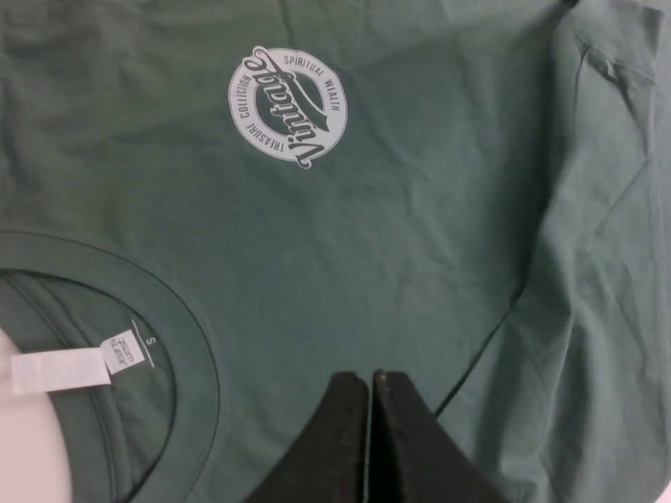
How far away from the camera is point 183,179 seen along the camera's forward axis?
0.400 meters

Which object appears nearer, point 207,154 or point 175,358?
point 175,358

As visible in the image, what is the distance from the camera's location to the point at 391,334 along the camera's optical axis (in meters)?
0.414

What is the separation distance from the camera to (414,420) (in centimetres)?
9.4

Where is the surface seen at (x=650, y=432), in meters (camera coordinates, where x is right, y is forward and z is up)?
(0.231, 0.455, -0.133)

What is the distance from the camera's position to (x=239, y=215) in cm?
40.5

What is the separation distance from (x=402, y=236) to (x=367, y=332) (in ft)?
0.236

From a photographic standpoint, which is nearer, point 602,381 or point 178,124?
point 178,124

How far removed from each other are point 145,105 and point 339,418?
1.152ft

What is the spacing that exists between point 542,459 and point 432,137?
9.35 inches

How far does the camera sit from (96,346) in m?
0.363

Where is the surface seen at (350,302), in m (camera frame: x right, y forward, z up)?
(0.010, 0.411, -0.033)

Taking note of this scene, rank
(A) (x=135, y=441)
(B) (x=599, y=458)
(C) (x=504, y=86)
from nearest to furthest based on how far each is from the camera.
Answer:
(A) (x=135, y=441) → (B) (x=599, y=458) → (C) (x=504, y=86)

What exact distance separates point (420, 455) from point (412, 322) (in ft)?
1.114

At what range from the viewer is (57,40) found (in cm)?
39.7

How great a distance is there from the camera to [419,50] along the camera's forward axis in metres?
0.471

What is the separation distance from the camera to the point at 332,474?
0.079m

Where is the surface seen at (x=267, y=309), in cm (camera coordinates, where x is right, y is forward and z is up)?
(-4.2, 39.5, -3.6)

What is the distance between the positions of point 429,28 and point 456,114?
7.0 cm

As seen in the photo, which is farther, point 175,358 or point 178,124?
point 178,124

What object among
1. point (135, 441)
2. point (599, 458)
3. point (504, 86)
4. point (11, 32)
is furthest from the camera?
point (504, 86)

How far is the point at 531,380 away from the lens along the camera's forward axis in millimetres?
435

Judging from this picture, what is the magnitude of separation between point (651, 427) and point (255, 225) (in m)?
0.323
